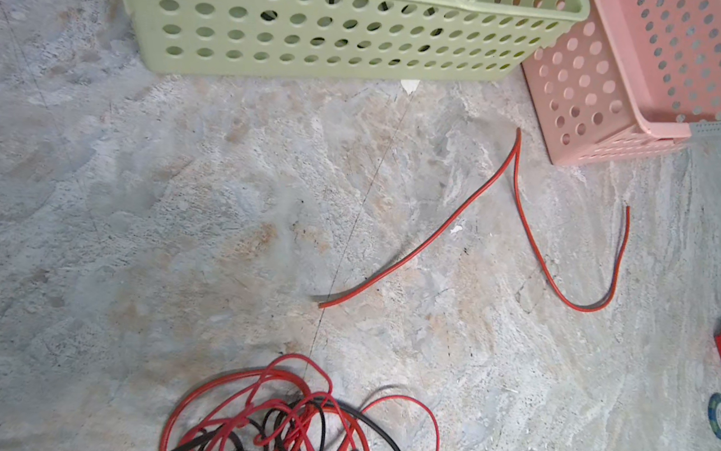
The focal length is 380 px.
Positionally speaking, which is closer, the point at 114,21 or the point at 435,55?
the point at 114,21

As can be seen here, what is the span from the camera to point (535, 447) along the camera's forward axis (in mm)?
251

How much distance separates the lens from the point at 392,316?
0.793ft

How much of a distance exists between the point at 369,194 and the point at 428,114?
86 millimetres

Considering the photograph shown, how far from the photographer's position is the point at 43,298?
0.186m

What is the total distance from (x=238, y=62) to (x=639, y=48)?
0.452 metres

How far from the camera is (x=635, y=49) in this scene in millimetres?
429

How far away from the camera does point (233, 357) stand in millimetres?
205

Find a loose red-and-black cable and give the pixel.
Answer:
(534, 247)

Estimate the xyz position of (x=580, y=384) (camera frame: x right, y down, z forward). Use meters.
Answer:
(0.175, 0.118, 0.279)

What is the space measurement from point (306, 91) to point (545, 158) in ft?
0.707

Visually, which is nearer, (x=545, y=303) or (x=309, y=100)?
(x=309, y=100)

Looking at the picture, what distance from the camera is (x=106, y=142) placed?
21.4 centimetres

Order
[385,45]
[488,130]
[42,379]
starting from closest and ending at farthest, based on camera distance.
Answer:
[42,379] < [385,45] < [488,130]

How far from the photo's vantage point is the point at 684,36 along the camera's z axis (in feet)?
1.285

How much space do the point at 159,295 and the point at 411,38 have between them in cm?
20.1

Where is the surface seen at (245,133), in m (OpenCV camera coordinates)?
(-0.069, -0.052, 0.242)

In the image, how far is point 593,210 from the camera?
0.338 m
